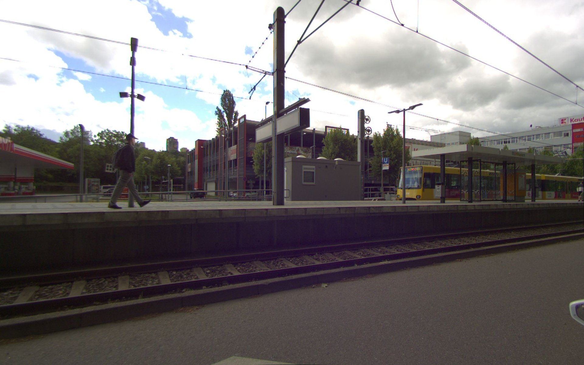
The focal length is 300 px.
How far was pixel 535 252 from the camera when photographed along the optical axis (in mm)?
7201

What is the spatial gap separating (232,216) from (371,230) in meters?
5.39

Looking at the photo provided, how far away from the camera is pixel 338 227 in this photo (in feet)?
32.2

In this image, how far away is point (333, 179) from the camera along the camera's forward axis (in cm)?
1915

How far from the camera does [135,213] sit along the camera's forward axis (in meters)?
6.26

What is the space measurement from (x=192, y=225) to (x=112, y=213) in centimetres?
188

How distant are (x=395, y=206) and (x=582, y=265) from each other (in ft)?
16.1

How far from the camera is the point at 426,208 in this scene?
11133 millimetres

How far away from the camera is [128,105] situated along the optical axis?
8319 millimetres

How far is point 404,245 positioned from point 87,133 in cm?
9083

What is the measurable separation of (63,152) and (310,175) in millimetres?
85771

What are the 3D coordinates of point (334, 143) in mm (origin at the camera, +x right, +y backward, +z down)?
(5210, -38779, -5083)

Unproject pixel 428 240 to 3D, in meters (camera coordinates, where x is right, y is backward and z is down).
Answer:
(4.35, -9.73, 1.74)

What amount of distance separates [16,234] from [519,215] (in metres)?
20.4

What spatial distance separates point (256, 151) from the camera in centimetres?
3454

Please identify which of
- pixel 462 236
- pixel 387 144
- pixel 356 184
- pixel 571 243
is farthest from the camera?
pixel 387 144

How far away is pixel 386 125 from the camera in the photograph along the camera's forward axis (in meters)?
45.2

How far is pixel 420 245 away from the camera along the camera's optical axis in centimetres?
891

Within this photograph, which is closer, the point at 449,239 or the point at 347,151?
the point at 449,239

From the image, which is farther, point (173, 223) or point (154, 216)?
point (173, 223)

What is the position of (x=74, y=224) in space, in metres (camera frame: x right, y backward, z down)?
(-4.27, -5.81, 0.75)

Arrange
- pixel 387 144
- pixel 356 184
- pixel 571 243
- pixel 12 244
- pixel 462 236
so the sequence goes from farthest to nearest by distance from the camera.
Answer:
pixel 387 144 > pixel 356 184 > pixel 462 236 > pixel 571 243 > pixel 12 244

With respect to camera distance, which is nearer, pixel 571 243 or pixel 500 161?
pixel 571 243
